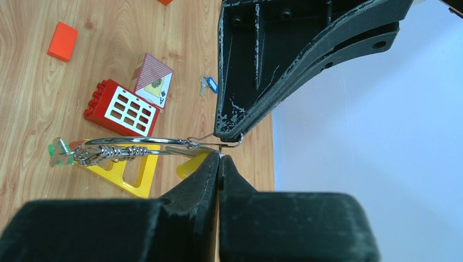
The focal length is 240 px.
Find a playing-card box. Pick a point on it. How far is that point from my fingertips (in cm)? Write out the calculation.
Where the fingertips would meet: at (219, 158), depth: about 14.9 cm
Playing-card box: at (150, 84), depth: about 41.8 cm
Ahead = object depth - fingertip depth = 41.8 - 14.9 = 26.9 cm
Right of the fingertips: about -13.5 cm
Down from the fingertips: about -9.9 cm
Straight-line distance = sqrt(ahead^2 + right^2 + down^2) = sqrt(26.9^2 + (-13.5)^2 + (-9.9)^2) = 31.7 cm
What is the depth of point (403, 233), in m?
0.54
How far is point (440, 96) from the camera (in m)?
0.55
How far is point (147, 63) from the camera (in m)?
0.42
